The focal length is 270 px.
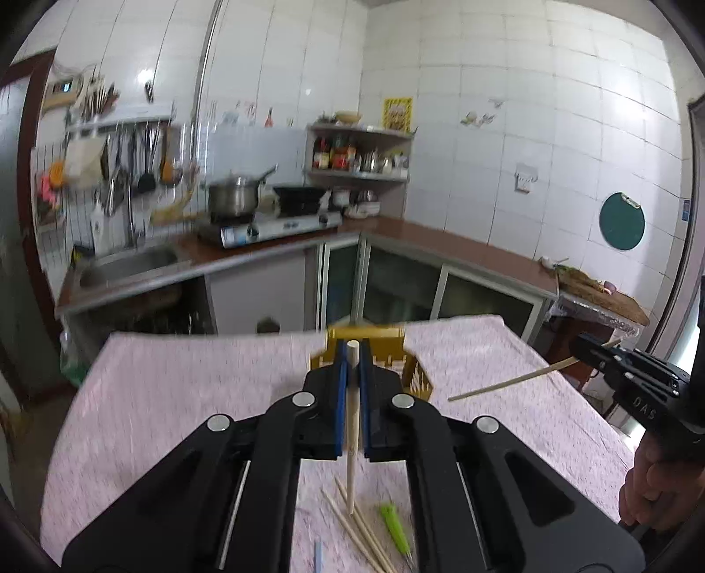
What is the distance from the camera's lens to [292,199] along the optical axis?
4.547ft

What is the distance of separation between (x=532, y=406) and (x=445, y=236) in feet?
4.557

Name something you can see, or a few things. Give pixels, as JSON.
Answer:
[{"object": "pale wooden chopstick", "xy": [351, 423]}, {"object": "blue handle", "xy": [318, 556]}, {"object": "green-handled utensil", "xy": [395, 527]}]

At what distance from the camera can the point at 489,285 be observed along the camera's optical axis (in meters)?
1.134

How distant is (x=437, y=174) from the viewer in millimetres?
1735

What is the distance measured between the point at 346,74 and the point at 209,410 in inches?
91.59

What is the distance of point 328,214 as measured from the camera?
1424mm

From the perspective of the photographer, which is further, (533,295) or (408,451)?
(533,295)

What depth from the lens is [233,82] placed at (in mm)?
1144

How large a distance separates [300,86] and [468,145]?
1.207 metres

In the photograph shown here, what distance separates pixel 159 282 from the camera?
2.475 ft

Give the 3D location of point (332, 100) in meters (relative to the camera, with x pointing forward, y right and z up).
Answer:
(1.738, -0.148, 1.377)

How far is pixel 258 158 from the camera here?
149.5 cm

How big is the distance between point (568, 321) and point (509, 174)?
3.149 feet

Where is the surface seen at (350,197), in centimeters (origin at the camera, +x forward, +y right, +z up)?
(203.5, -0.8, 65.1)

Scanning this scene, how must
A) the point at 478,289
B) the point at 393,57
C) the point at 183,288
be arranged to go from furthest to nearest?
the point at 393,57 > the point at 478,289 > the point at 183,288

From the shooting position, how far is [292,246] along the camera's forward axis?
1.191 m

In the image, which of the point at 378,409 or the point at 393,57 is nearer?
the point at 378,409
